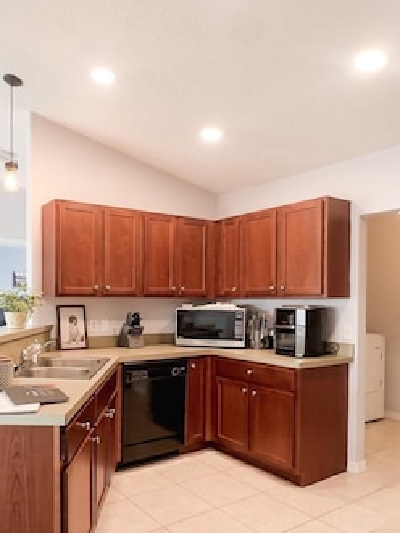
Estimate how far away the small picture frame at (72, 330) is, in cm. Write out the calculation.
Endpoints: (72, 304), (72, 349)
Real span ≈ 39.4 cm
Span in pixels = 349 - 304 = 45 px
Focal length ≈ 430 px
Depth = focal length * real span / span in pixels = 430 * 39.4 / 45 = 376.5 cm
